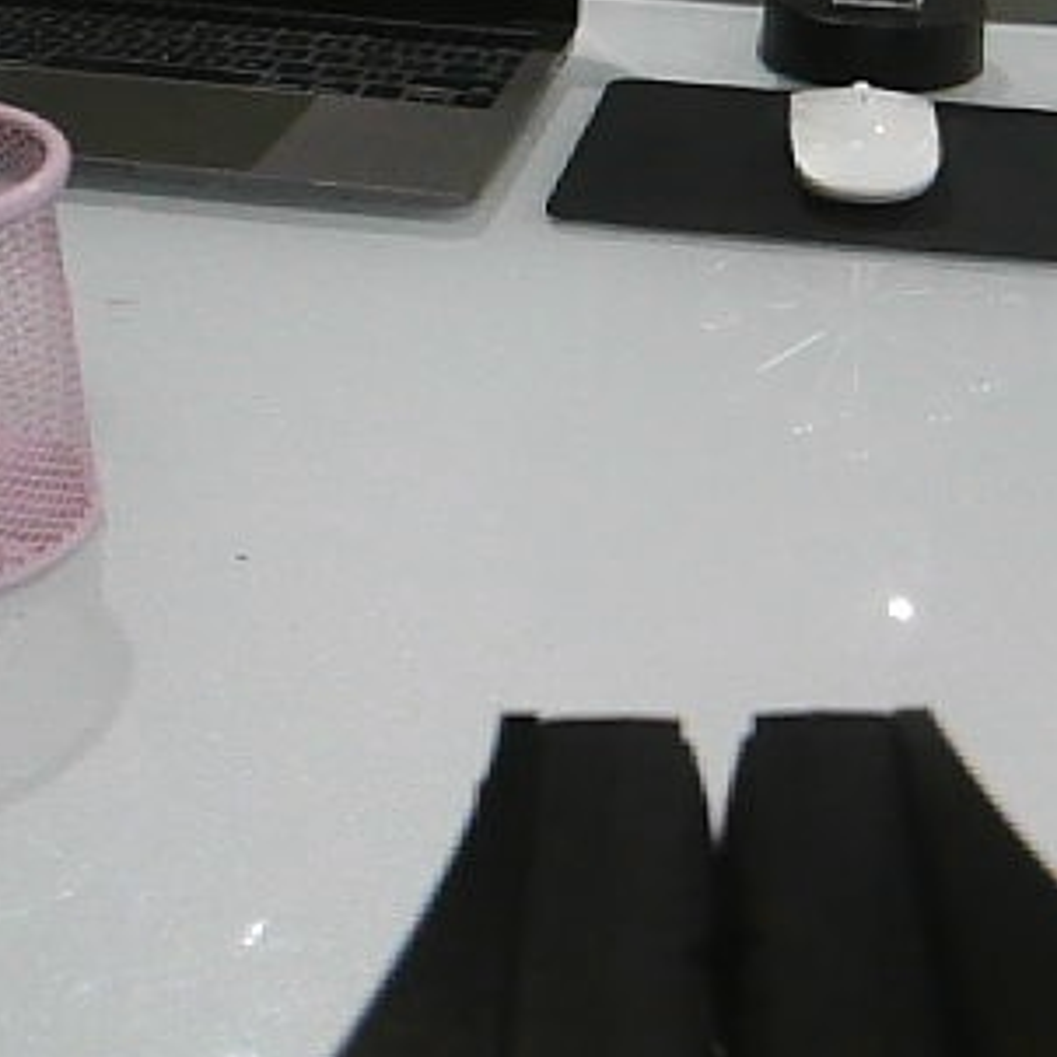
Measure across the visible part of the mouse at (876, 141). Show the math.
True size ~ 5.5 cm
Opposite edges: (792, 141), (936, 141)
Size in pixels = 936 - 792 = 144 px
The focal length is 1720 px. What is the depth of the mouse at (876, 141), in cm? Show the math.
Distance = focal length * true size / size in pixels = 1720 * 5.5 / 144 = 65.7 cm
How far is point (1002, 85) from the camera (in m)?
0.793
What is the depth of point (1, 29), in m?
0.765
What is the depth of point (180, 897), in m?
0.337
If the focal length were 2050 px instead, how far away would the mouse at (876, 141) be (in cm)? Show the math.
Distance = focal length * true size / size in pixels = 2050 * 5.5 / 144 = 78.3 cm
